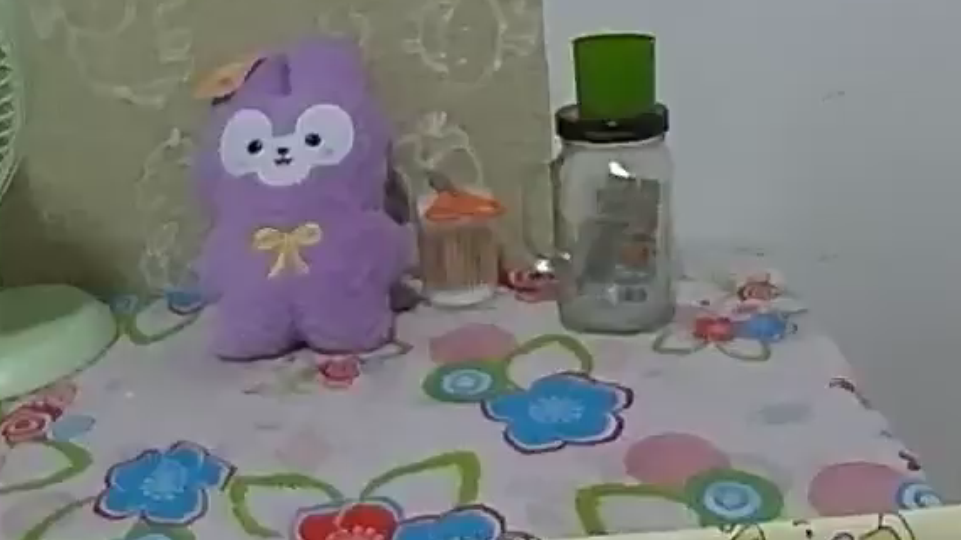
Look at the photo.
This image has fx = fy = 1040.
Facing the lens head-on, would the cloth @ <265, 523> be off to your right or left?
right
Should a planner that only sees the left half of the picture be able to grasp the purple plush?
yes
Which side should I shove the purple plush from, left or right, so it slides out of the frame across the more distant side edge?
left
